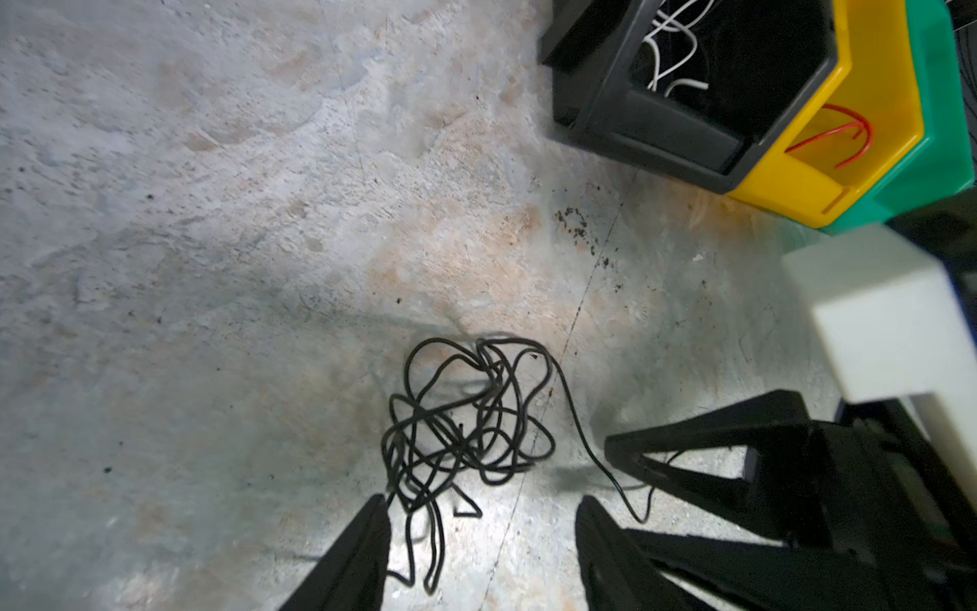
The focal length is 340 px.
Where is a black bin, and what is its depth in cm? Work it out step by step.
Location: (700, 136)
Edges: (552, 96), (810, 96)
Size in pixels = 810 - 552 = 258 px
Physical size ≈ 12.6 cm
Distance = focal length × physical size / size in pixels = 340 × 12.6 / 258 = 16.6 cm
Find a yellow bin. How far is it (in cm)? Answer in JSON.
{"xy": [795, 183], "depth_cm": 21.7}
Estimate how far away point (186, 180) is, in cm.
11.4
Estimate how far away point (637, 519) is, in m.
0.189
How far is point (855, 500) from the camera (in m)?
0.103
